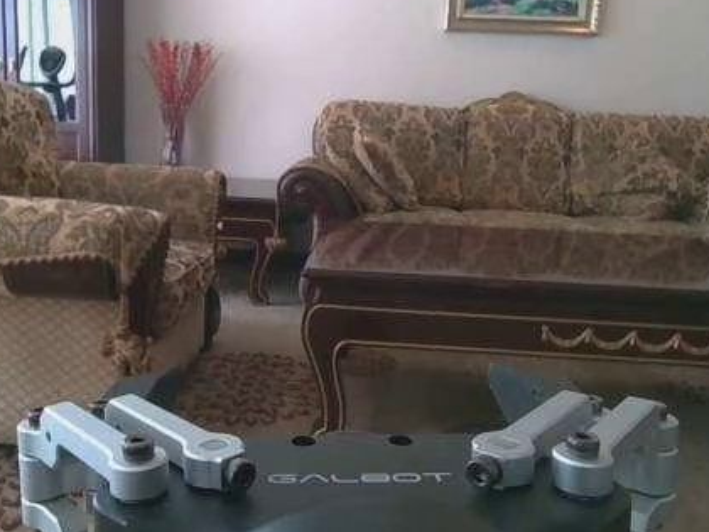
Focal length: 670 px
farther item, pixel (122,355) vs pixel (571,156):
pixel (571,156)
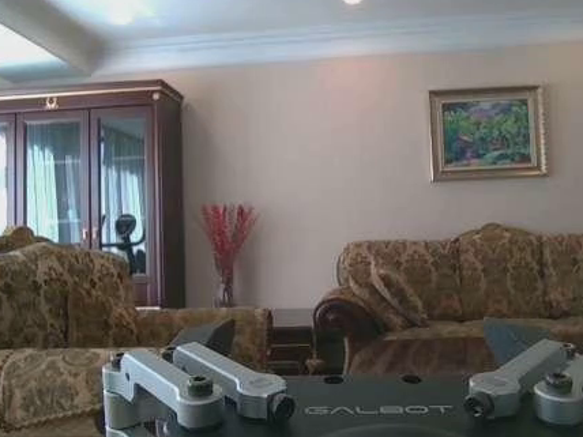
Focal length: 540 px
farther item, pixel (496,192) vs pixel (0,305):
pixel (496,192)
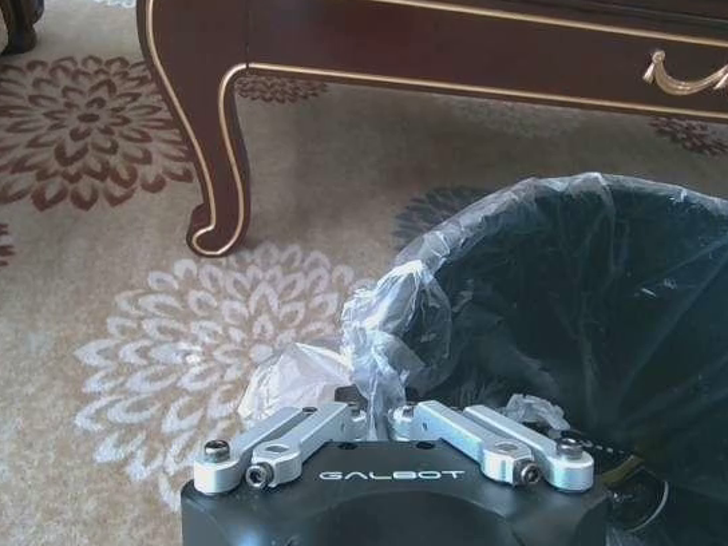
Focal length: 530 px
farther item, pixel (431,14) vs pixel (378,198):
pixel (378,198)
